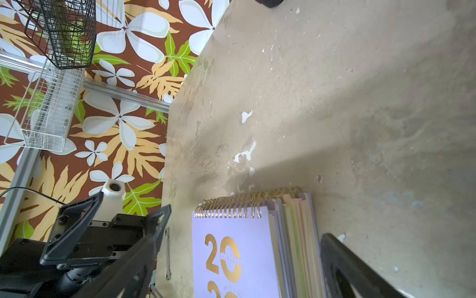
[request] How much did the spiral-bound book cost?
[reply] The photo can't show what the spiral-bound book cost.
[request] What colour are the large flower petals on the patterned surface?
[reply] The large flower petals are white.
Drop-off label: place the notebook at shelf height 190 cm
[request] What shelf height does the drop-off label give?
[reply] 190 cm
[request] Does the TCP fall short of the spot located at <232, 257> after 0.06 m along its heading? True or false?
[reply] false
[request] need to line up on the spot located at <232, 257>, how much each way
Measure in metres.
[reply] left: 0.005 m; down: 0.072 m
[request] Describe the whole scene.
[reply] A spiral-bound book with a pale cover and gold numbers stands near the bottom of the view, against a worn, plain beige surface. To the left is a bold floral pattern with wire baskets in front of it. Dark gripper parts show along the lower edge of the photo.
